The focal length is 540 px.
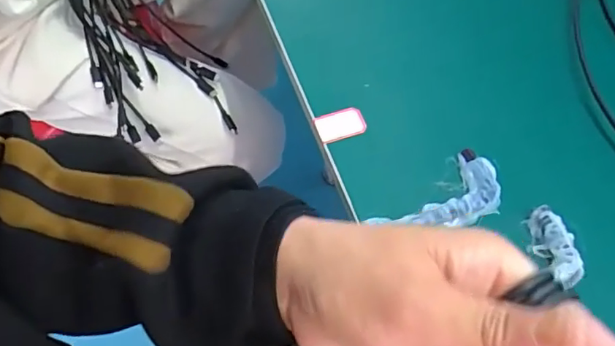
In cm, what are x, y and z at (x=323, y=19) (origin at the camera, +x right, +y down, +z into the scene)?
(1.5, -15.0, 52.9)

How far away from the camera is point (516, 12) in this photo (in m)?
0.490

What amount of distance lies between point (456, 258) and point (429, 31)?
1.172 ft

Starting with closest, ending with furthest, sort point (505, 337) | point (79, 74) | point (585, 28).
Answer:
point (505, 337)
point (585, 28)
point (79, 74)

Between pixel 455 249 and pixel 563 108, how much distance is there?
0.324 m

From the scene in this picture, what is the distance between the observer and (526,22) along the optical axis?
19.07 inches

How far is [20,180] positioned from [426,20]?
384 mm

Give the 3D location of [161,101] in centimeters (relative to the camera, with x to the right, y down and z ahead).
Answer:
(-16.7, -8.1, 62.1)

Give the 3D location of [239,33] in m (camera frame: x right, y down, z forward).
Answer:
(-0.108, -0.222, 0.861)

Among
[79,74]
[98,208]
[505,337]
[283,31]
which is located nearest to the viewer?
[505,337]

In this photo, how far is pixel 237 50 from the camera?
0.881m

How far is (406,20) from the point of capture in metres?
0.515

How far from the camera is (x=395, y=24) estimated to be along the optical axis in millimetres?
517

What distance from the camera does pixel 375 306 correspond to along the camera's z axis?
0.609 feet

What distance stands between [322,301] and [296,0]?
396 millimetres

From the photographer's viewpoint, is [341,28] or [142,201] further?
[341,28]

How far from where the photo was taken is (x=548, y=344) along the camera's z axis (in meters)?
0.168

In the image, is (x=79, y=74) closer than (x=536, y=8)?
No

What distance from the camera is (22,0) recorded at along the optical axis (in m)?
0.545

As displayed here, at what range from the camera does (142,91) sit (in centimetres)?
60.9

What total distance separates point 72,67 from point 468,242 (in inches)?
22.77

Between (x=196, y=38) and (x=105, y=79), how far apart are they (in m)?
0.269
